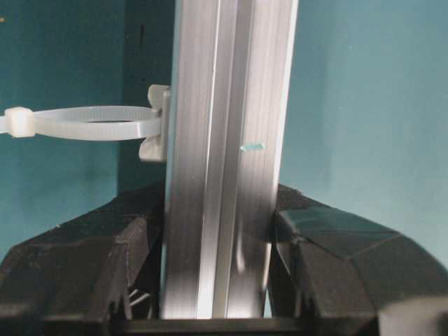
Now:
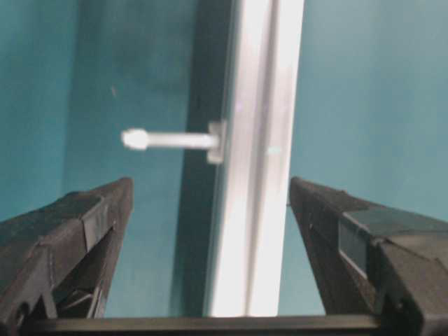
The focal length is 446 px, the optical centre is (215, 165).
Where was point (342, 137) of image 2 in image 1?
[378, 79]
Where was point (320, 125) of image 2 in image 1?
[344, 60]
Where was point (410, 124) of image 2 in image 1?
out of view
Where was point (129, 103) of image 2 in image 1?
[26, 29]
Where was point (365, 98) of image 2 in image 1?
[421, 12]
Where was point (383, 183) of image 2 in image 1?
[436, 151]
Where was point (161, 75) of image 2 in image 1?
out of view
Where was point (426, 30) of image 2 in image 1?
out of view
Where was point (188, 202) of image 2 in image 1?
[135, 186]
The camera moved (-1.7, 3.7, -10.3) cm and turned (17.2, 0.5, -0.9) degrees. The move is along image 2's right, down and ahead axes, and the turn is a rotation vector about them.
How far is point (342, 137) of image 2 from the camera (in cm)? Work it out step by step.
In image 1: (378, 79)
Lens distortion: small
With the camera's turn undone = (378, 79) rotated by (-17.2, -0.5, 0.9) degrees = (372, 217)
Disparity in y = 217 - 137 = 80 px
Pixels from centre = 217 - 165 = 52 px
Depth = (focal length · move down - pixels from centre · move ahead) / disparity = (446 · 3.7 - 52 · (-10.3)) / 80 = (1650.2 - (-535.6)) / 80 = 2185.8 / 80 = 27.3 cm
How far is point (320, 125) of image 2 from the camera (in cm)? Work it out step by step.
In image 1: (344, 60)
Lens distortion: small
With the camera's turn undone = (344, 60) rotated by (-17.2, -0.5, 0.9) degrees = (337, 198)
Disparity in y = 198 - 125 = 73 px
Pixels from centre = 198 - 165 = 33 px
Depth = (focal length · move down - pixels from centre · move ahead) / disparity = (446 · 3.7 - 33 · (-10.3)) / 73 = (1650.2 - (-339.9)) / 73 = 1990.1 / 73 = 27.3 cm
